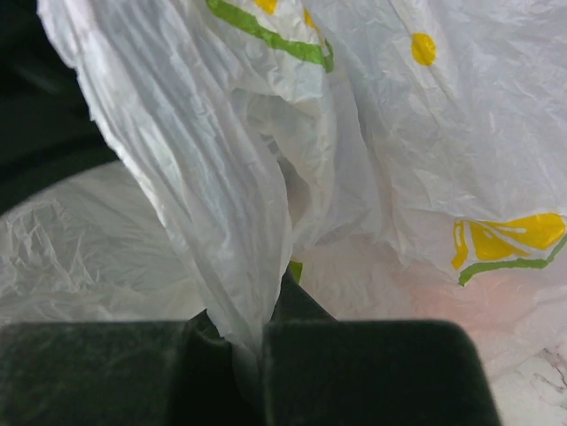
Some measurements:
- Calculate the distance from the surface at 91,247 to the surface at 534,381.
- Just about 27 cm.
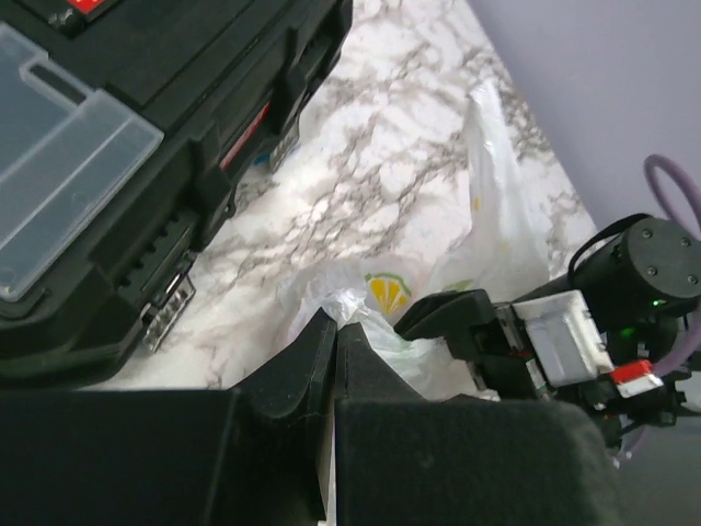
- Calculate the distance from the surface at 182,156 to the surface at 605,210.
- Just about 80 cm.
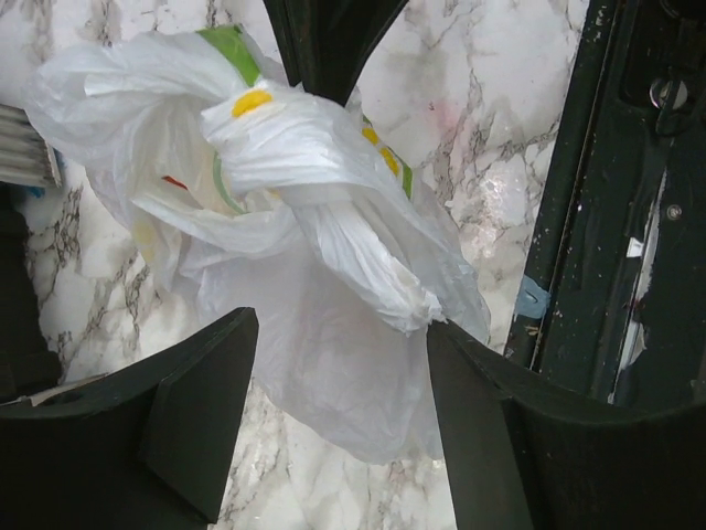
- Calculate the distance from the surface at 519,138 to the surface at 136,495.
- Just about 37 cm.
